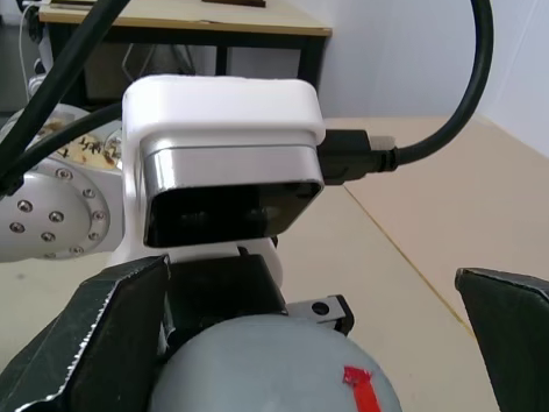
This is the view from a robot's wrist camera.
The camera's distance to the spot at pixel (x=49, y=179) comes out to 0.190m.
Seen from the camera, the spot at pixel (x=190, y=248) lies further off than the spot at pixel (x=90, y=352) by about 0.074m.
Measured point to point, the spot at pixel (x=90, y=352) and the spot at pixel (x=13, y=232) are 0.159m apart.
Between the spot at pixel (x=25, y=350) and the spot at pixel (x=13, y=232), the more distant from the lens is the spot at pixel (x=13, y=232).
